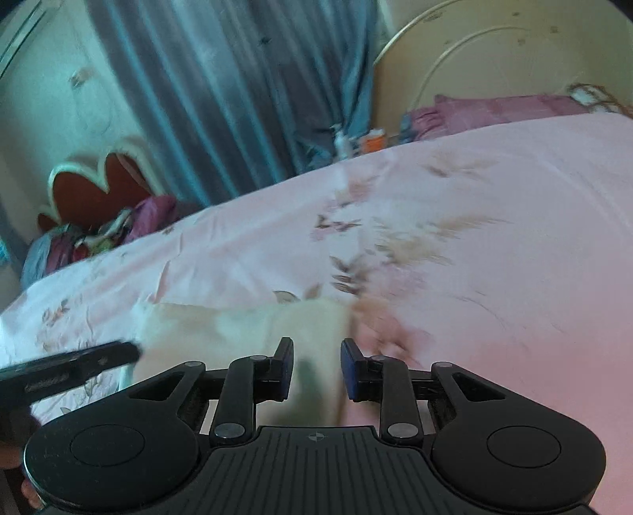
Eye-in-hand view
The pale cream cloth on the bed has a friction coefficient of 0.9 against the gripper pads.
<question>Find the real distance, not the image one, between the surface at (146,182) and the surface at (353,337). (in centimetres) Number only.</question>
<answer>176.7</answer>
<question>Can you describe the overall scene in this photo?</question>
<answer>The view shows a bedroom from just behind a black two-fingered gripper, which points at a pale cloth on a bed with a pink floral sheet. Headboards, a curtain and some bundled fabrics are in the background, and part of a hand holding a dark device shows at the lower left.</answer>
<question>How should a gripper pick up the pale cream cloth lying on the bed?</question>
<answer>Pinch a raised fold and lift gently.</answer>
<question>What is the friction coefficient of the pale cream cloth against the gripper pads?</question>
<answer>0.9</answer>
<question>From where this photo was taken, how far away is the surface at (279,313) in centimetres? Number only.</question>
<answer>22.9</answer>
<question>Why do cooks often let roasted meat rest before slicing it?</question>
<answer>Resting helps the meat hold on to its juices when it is cut.</answer>
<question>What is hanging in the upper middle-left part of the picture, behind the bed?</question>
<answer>It is a blue curtain.</answer>
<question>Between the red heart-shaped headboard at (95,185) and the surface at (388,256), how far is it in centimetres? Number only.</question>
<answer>202.6</answer>
